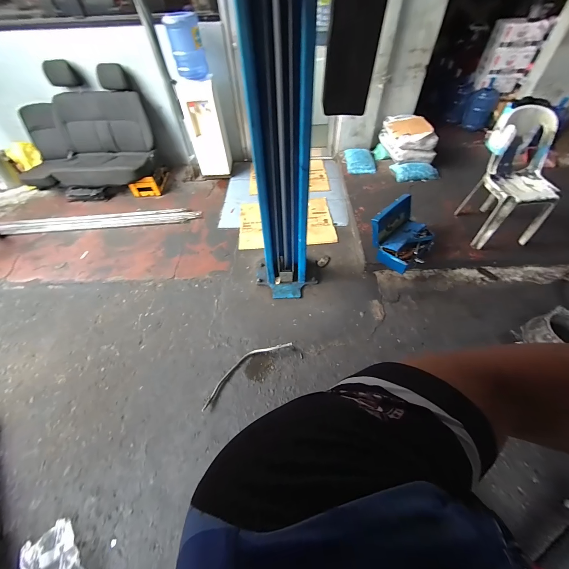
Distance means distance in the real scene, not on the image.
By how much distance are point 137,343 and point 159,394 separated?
0.39m

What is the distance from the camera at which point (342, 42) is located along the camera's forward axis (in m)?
0.93

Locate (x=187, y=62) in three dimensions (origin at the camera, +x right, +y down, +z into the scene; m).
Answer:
(-0.768, -1.754, 2.058)

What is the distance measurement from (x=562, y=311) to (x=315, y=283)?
4.816 feet

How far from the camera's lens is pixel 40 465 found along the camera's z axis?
1.23m

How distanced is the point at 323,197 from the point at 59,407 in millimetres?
2480

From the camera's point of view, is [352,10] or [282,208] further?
[282,208]

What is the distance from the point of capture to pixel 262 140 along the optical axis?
44.47 inches

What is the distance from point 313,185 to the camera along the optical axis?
272.0 cm

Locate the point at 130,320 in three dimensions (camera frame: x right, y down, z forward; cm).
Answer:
(-103.2, 23.8, 174.2)

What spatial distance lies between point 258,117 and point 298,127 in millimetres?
172

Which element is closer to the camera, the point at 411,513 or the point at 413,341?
the point at 411,513

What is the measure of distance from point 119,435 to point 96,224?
6.303 ft

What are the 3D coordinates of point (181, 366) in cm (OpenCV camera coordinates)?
(-61.2, 48.4, 154.3)

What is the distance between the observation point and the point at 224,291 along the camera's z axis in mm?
1878

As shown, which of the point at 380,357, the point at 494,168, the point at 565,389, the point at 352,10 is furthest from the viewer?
the point at 494,168

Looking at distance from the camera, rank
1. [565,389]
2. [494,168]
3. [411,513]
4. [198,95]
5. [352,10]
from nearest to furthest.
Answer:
[411,513]
[565,389]
[352,10]
[494,168]
[198,95]

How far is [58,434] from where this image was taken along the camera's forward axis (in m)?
1.32

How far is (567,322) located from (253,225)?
2242mm

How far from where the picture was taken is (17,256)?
6.839ft

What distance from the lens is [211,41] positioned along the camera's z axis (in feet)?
7.01

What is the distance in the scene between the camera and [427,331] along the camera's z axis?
64.81 inches

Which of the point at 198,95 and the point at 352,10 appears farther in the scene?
the point at 198,95
